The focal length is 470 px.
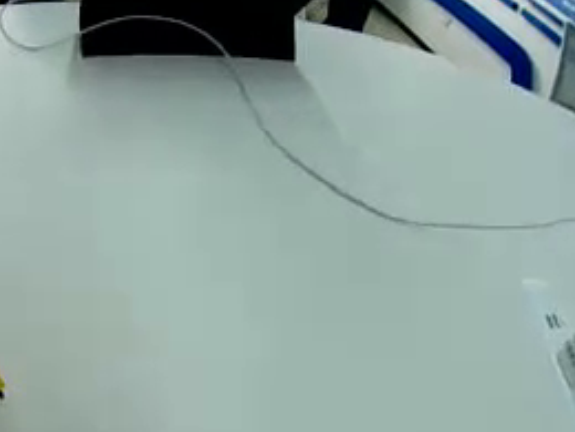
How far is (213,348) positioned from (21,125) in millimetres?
231

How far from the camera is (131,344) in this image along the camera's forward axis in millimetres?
214

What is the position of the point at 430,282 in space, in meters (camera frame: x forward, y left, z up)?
(0.316, -0.102, -0.042)

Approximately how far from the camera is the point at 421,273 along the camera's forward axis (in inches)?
12.58

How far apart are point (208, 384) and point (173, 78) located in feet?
0.97

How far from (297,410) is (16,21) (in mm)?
508

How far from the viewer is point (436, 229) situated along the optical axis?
363 mm

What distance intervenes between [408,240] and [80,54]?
343 millimetres

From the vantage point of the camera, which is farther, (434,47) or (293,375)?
(434,47)

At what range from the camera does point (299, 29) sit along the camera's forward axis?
58.9 centimetres

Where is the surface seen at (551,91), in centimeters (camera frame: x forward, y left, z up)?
(222.7, -148.7, 73.7)

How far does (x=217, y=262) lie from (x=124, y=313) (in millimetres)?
65

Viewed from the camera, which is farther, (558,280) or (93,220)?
(558,280)

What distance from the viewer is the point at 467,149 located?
489mm

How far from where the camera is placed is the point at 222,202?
30.6 centimetres

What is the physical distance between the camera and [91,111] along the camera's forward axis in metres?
0.34

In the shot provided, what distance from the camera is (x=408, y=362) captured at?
0.859 feet

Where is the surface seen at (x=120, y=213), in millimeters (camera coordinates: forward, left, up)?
(274, 102, 3)

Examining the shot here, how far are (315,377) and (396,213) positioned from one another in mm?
166

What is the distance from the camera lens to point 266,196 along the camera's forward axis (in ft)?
1.06

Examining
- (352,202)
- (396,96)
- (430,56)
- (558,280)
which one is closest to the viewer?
(352,202)

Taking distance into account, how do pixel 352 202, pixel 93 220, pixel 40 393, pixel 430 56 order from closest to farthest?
1. pixel 40 393
2. pixel 93 220
3. pixel 352 202
4. pixel 430 56

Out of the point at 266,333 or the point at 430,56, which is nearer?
the point at 266,333
